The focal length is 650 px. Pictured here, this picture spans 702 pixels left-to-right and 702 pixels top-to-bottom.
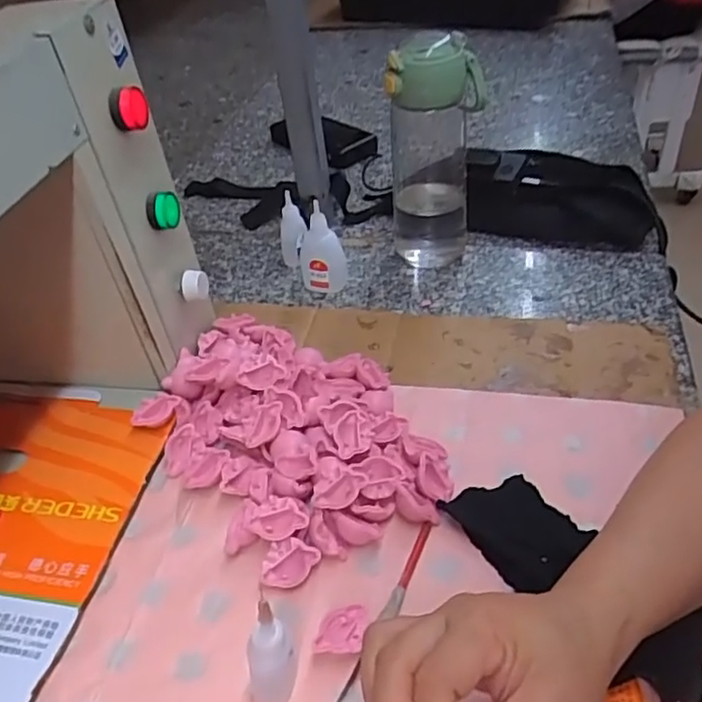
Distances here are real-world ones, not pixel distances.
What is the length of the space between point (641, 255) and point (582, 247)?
0.055 m

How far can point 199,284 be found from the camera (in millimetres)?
523

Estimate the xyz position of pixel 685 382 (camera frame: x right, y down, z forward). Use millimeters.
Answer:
(256, 24, 497)

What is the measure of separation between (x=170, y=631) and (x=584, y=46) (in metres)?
1.029

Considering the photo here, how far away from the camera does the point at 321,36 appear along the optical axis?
3.560ft

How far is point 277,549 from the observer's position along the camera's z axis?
403mm

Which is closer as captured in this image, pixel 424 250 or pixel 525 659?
pixel 525 659

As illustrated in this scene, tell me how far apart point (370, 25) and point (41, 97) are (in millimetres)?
892

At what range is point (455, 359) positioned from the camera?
0.538m

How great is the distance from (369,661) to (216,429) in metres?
0.238

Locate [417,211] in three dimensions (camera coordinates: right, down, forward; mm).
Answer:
(66, -137, 641)

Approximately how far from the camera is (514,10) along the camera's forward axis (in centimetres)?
107.2

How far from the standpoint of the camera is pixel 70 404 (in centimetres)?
52.4

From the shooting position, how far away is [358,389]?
1.653 feet

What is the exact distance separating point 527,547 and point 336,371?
199mm

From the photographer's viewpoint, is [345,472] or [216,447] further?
[216,447]

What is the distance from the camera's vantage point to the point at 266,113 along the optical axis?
0.946 metres

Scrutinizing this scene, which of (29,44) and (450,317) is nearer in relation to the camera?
(29,44)

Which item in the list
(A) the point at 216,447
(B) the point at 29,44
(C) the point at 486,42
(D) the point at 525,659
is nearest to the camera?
(D) the point at 525,659

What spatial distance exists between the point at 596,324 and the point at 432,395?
16.2 cm

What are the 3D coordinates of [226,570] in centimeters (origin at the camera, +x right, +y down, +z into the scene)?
(-7.9, 13.9, 41.2)

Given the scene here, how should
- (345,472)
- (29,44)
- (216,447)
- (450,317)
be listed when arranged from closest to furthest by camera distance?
(29,44), (345,472), (216,447), (450,317)

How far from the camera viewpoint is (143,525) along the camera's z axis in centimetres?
44.9
